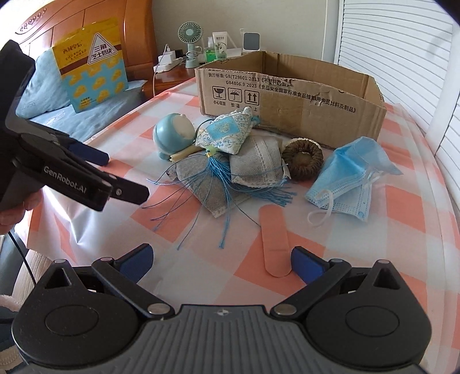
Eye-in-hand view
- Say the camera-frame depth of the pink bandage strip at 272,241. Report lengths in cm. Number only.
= 16.1
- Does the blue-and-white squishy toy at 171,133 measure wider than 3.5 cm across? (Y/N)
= Y
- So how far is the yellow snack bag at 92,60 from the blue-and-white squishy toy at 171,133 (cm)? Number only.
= 64.4
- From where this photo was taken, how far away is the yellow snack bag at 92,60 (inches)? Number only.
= 20.4
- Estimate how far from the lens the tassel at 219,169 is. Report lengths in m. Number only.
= 0.191
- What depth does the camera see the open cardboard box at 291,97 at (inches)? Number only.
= 8.8
